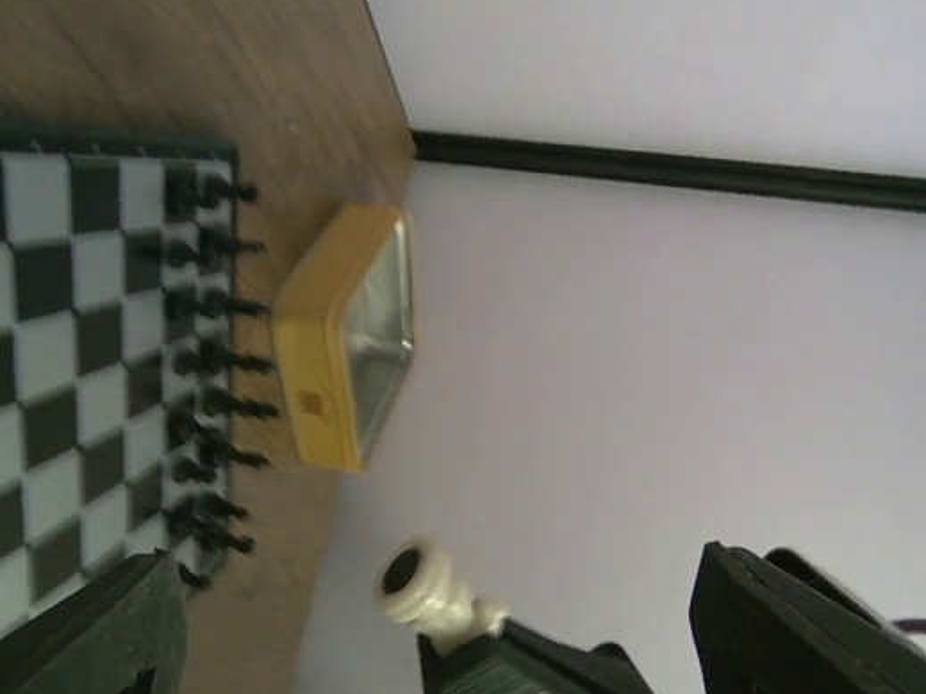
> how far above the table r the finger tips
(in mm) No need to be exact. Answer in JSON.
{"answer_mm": 217}
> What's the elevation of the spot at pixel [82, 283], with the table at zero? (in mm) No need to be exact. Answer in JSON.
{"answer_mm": 17}
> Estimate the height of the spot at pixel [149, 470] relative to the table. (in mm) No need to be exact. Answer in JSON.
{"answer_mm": 17}
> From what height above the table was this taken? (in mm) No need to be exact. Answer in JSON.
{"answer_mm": 231}
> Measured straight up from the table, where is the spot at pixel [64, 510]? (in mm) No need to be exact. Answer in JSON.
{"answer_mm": 17}
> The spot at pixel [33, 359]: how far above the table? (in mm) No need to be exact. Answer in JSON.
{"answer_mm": 17}
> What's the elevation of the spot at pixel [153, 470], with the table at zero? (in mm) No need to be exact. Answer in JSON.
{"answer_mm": 17}
